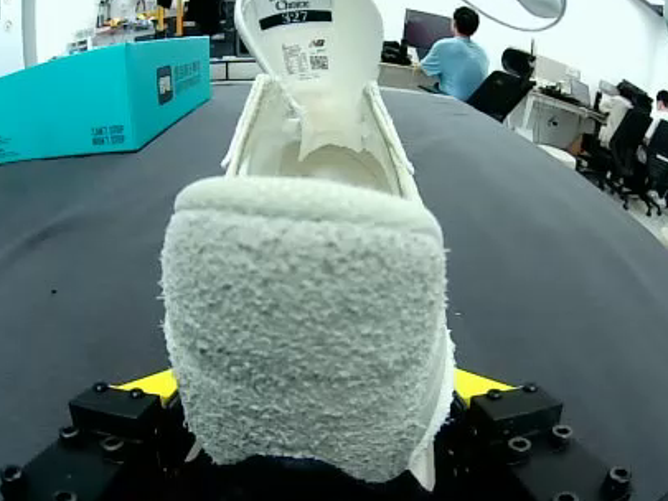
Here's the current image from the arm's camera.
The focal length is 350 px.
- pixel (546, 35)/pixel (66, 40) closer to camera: pixel (66, 40)
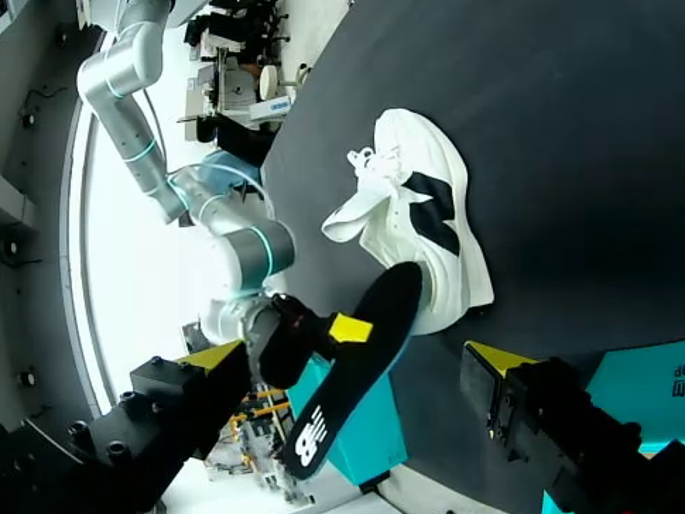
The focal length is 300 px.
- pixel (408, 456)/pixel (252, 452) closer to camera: pixel (408, 456)
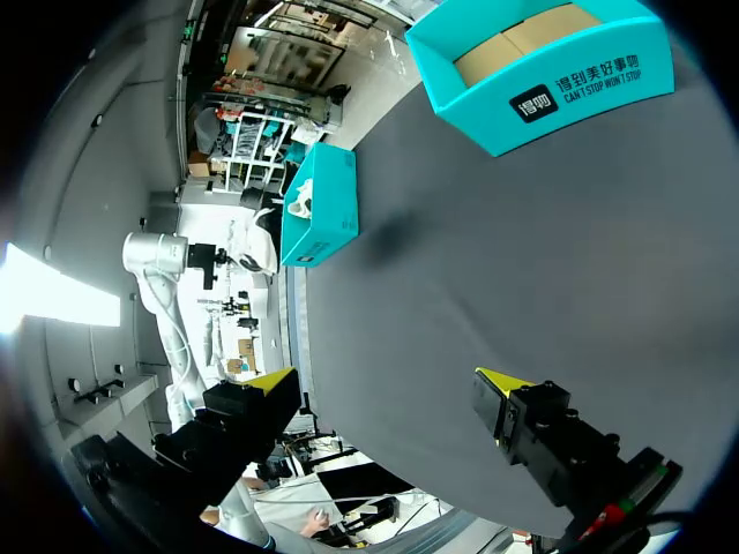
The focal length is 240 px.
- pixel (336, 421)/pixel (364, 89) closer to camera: pixel (336, 421)
